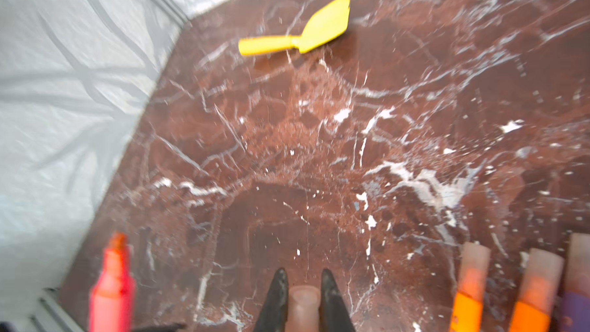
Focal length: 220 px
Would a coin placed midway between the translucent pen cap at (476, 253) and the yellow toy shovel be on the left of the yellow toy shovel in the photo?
No.
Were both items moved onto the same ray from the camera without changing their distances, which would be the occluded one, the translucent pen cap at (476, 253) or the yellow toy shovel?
The yellow toy shovel.
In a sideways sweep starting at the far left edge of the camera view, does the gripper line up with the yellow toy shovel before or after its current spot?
After.
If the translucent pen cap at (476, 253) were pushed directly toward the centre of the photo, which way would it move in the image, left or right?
Left.
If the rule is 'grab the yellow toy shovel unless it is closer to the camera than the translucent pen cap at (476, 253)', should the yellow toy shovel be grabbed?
Yes.
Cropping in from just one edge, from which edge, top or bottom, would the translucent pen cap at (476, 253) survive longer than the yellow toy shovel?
Top.
